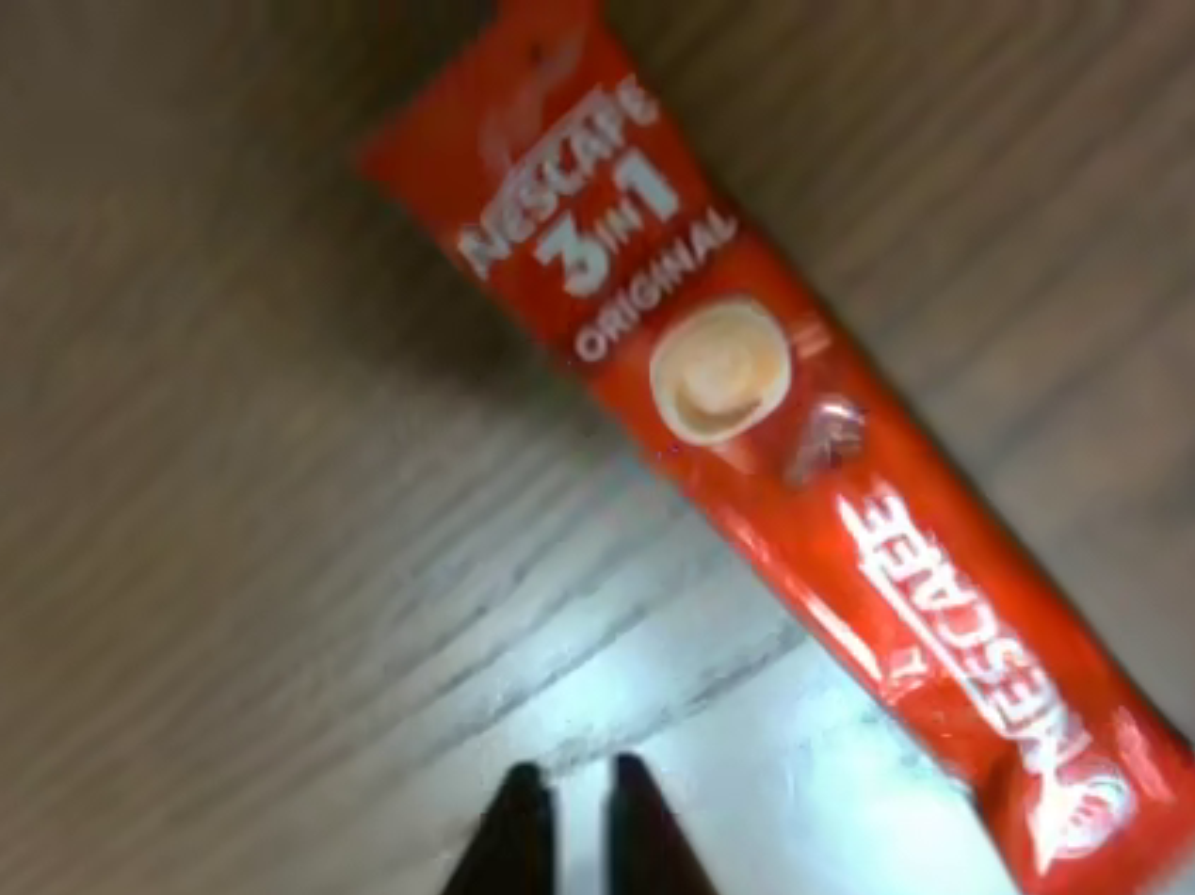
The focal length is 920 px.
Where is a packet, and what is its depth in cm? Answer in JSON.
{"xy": [535, 159], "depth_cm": 11.4}
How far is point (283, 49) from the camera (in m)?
0.119
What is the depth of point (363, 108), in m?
0.121
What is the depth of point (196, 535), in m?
0.143
